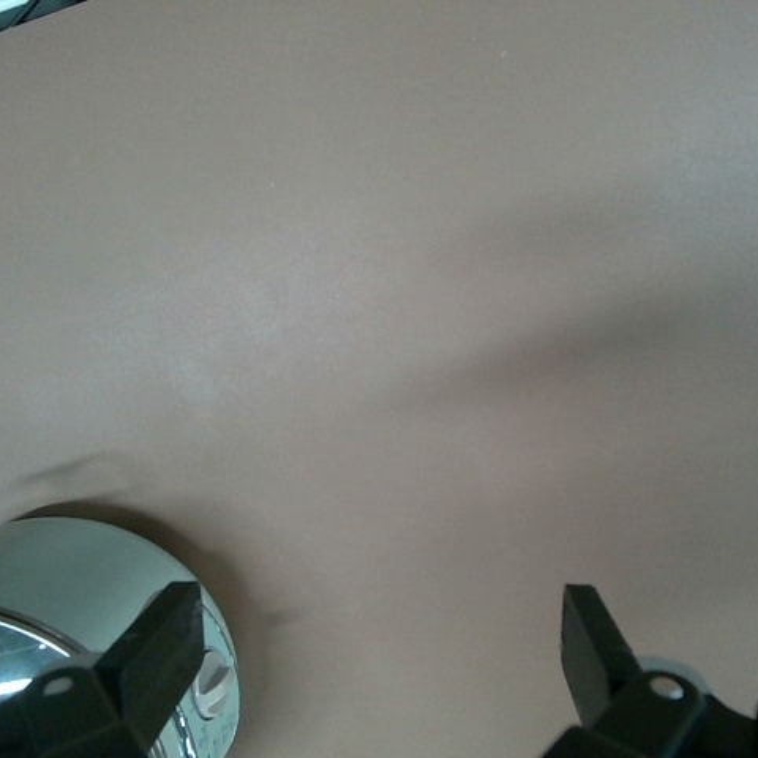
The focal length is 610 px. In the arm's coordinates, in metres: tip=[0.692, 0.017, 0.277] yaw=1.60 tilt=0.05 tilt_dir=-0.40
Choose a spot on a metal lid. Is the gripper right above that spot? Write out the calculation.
Metal lid: pixel (54, 632)
Where the gripper would land: (414, 419)
Gap right in the image ≈ -0.195 m
Gap up in the image ≈ -0.090 m
Image right, in the arm's axes = (cos(yaw), sin(yaw)) = (cos(1.60), sin(1.60)) = (-0.029, 1.000)
Image up, in the arm's axes = (-sin(yaw), cos(yaw)) = (-1.000, -0.029)
Move = gap right × image right + gap up × image up = -0.195 × (-0.029, 1.000) + (-0.090) × (-1.000, -0.029) = (0.096, -0.192) m
New position = tip + move = (0.692, 0.017) + (0.096, -0.192) = (0.788, -0.175) m
Length of the move = √(0.096² + (-0.192)²) = 0.215 m
Lined up (within 0.02 m)? 0.215 ≥ 0.02, so no
